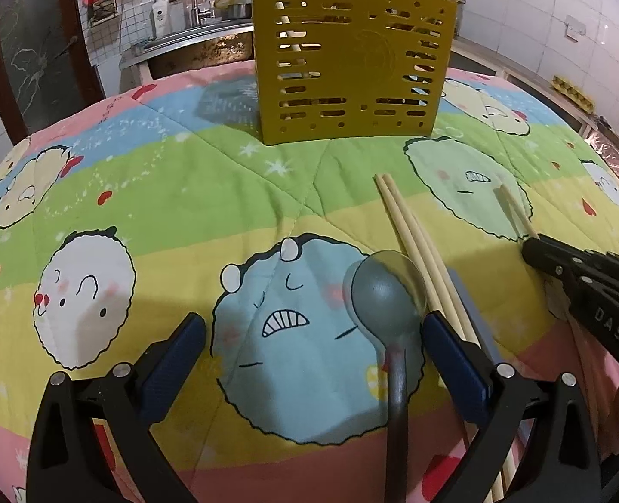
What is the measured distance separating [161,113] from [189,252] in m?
0.19

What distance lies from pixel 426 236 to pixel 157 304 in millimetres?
146

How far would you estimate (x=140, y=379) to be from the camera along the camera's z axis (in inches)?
2.49

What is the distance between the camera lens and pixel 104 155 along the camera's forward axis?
7.25 inches

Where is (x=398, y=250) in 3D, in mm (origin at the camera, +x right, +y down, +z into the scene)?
(46, 0, 134)

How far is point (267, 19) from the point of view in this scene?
0.374ft

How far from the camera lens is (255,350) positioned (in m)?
0.10

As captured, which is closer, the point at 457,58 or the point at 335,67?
the point at 335,67

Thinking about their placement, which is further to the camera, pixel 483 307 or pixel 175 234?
pixel 175 234

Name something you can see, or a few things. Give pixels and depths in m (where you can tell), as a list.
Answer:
- grey spoon [384,300]: 0.117 m
- yellow slotted utensil holder [352,60]: 0.146 m
- sink [183,36]

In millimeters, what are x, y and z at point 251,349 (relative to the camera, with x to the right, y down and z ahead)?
(-24, 41, 105)

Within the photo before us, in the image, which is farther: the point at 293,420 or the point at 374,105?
the point at 374,105

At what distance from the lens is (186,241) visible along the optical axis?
0.444 feet

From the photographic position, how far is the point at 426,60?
0.15 meters

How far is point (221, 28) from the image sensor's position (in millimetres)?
657

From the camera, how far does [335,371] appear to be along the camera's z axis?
0.10 meters

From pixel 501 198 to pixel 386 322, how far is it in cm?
14.2

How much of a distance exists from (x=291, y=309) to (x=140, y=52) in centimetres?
107.0
